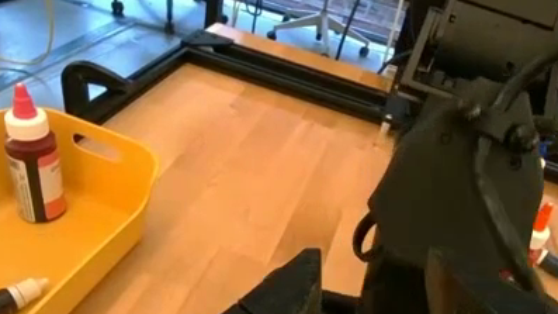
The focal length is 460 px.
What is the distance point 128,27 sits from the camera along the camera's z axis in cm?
286.5

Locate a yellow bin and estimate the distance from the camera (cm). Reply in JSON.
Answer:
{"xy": [101, 252], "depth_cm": 32.8}

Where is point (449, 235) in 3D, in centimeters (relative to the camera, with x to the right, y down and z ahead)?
(6.6, 3.1, 16.9)

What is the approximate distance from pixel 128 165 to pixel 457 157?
0.976ft

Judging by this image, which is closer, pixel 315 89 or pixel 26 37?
pixel 315 89

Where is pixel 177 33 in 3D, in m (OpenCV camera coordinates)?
(-0.612, -0.756, 2.926)

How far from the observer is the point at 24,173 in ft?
1.234

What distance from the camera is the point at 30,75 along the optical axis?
2.234 metres

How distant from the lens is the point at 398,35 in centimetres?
88.0

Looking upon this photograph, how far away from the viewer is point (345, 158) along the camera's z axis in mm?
563

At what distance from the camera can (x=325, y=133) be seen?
602 mm

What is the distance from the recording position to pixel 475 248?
0.167 m

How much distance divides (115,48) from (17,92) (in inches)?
95.38

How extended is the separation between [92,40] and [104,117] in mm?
2338

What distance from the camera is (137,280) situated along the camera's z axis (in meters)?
0.369

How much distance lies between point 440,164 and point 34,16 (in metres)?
3.066

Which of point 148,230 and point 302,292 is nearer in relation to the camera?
point 302,292

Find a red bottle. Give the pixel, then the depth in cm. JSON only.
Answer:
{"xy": [31, 157], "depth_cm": 37.0}

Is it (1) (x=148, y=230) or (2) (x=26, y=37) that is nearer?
(1) (x=148, y=230)
